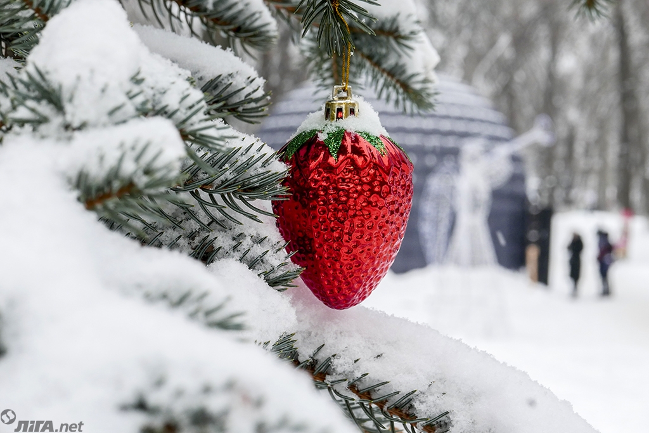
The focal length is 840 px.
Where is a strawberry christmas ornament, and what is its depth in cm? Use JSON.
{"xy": [343, 200], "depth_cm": 39.1}
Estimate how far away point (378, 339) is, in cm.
39.8
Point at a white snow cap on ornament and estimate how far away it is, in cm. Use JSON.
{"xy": [348, 124], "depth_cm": 40.2}
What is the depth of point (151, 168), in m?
0.287
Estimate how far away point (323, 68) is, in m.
0.552
